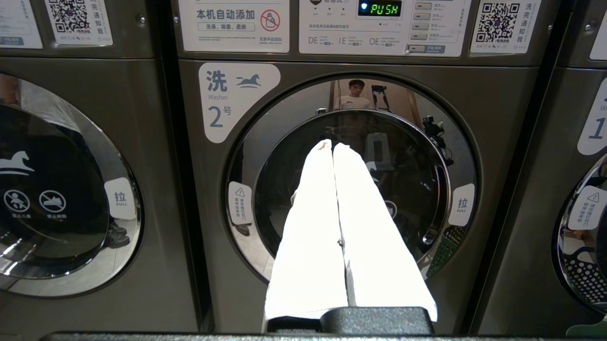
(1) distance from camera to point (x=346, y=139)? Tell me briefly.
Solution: The camera depth at point (x=346, y=139) is 61.3 cm.
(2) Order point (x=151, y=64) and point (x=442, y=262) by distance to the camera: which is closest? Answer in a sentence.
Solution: Of point (x=151, y=64) and point (x=442, y=262), the shallower in depth is point (x=151, y=64).
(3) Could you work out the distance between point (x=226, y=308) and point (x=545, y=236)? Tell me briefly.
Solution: The estimated distance from point (x=545, y=236) to point (x=226, y=308) is 76.5 cm.
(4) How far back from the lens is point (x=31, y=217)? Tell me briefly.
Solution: The image puts point (x=31, y=217) at a depth of 70.8 cm.
